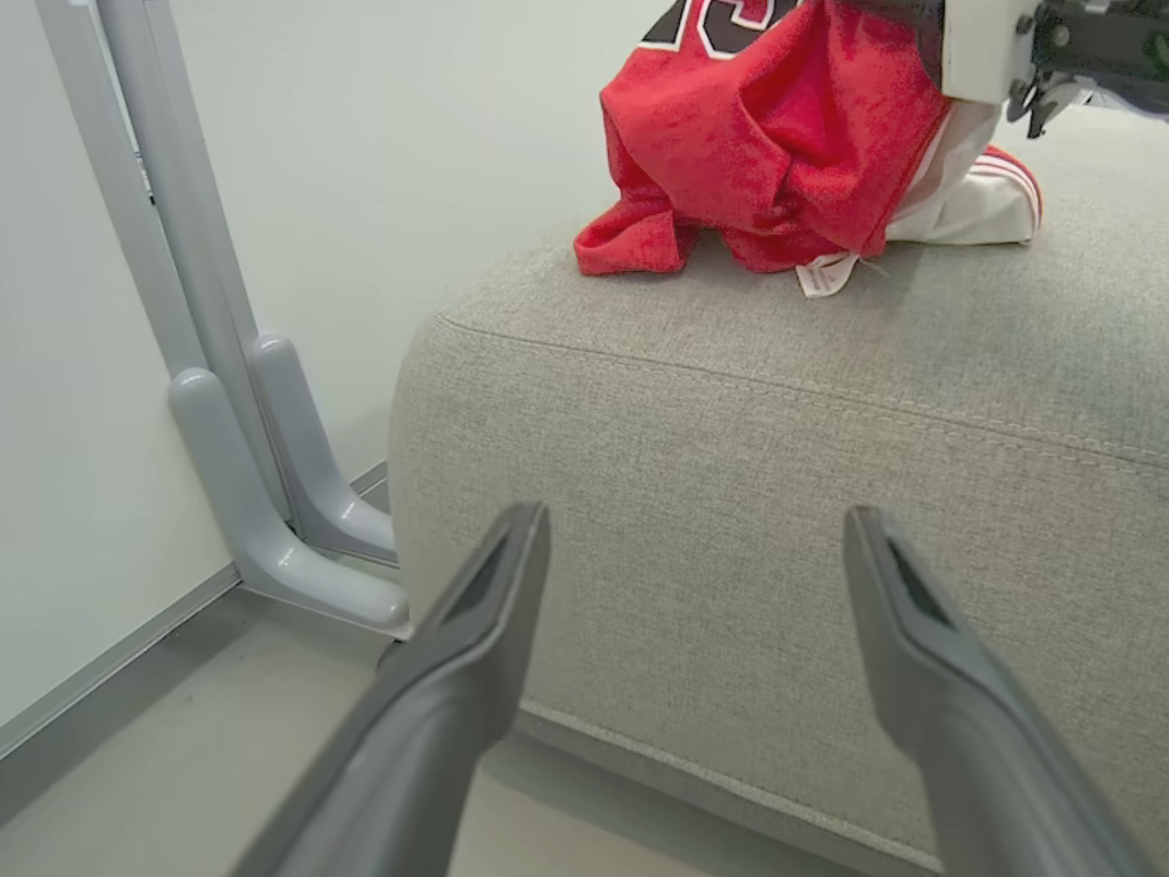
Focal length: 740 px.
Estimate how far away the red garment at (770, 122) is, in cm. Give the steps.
Actual span ≈ 13.8 cm
Endpoints: (605, 122), (941, 122)
Span in the image = 941 - 605 = 336 px
Depth = focal length · actual span / span in the image = 740 · 13.8 / 336 = 30.4 cm
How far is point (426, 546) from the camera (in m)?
0.389
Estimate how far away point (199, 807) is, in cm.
46.1
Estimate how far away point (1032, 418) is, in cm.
26.4
